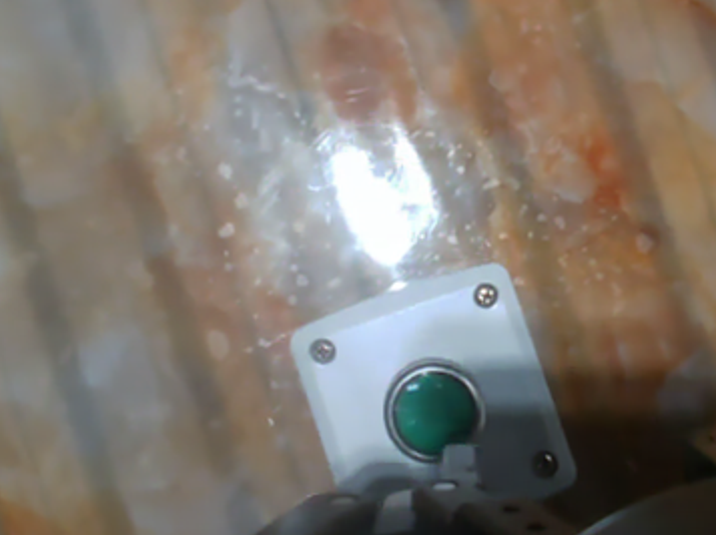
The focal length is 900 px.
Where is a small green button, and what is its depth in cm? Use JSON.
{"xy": [436, 403], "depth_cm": 26.1}
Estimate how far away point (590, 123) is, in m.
0.349
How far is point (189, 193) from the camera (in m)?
0.346
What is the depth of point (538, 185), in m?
0.348
